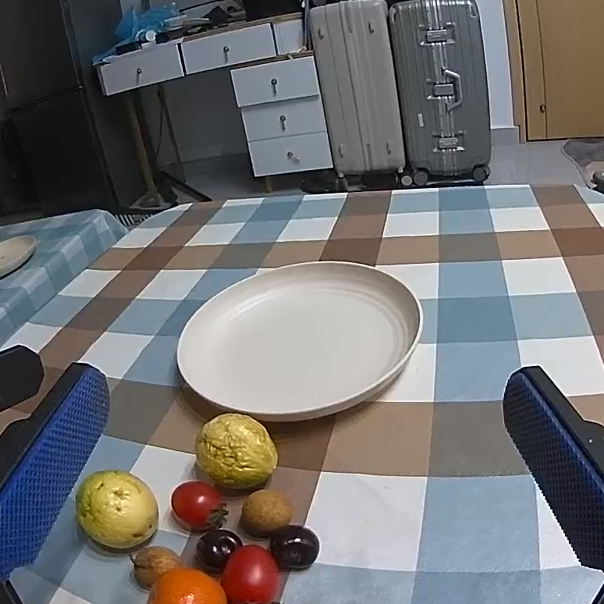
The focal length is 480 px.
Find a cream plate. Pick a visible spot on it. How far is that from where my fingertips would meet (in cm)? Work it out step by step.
Where the fingertips would meet: pixel (310, 370), depth: about 12.9 cm
Cream plate: pixel (299, 341), depth: about 39.3 cm
Ahead = object depth - fingertip depth = 39.3 - 12.9 = 26.4 cm
Right of the fingertips: about -0.7 cm
Down from the fingertips: about 5.0 cm
Total distance = sqrt(ahead^2 + right^2 + down^2) = sqrt(26.4^2 + (-0.7)^2 + 5.0^2) = 26.9 cm
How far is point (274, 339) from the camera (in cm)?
40.1
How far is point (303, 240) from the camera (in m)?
0.578
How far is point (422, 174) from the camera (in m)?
1.909
